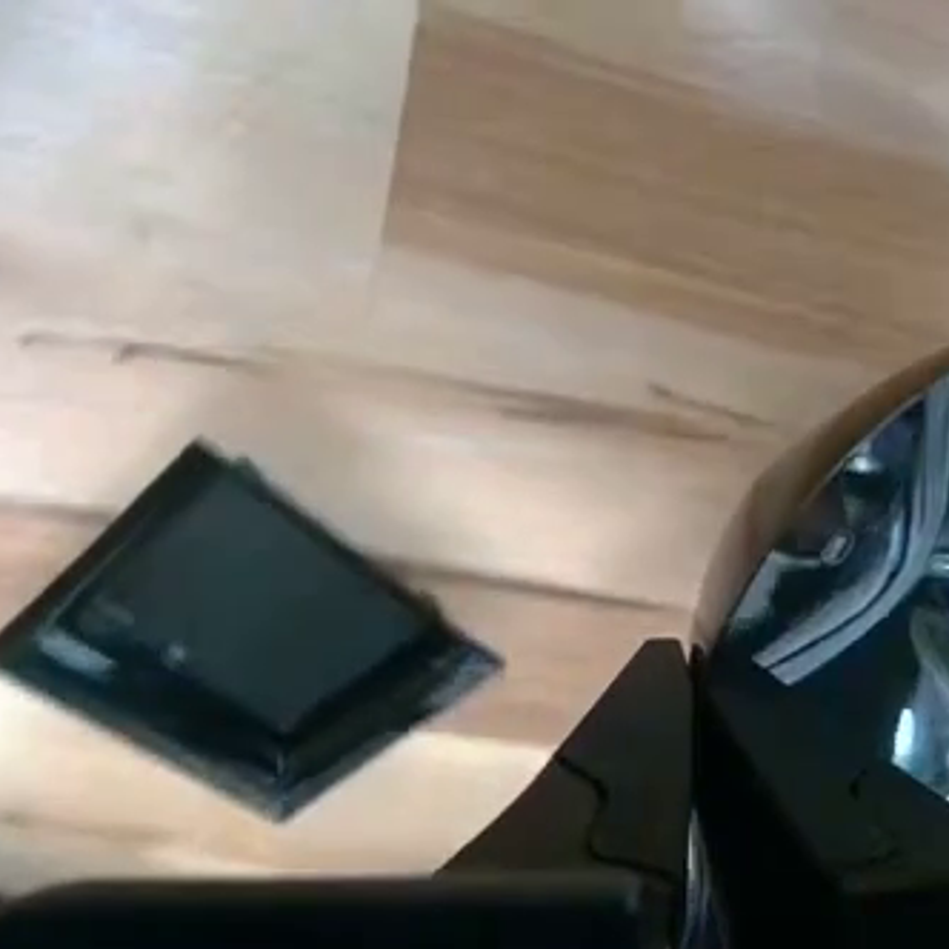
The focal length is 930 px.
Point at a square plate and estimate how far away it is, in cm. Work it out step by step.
Pixel: (235, 636)
Endpoints: (91, 546), (372, 757)
Size in the image = √((372 - 91)² + (757 - 546)²) = 351 px
True size ≈ 6.5 cm
Depth = focal length · true size / size in the image = 930 · 6.5 / 351 = 17.2 cm
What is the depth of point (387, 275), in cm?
13.5
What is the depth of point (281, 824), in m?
0.20
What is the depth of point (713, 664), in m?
0.10
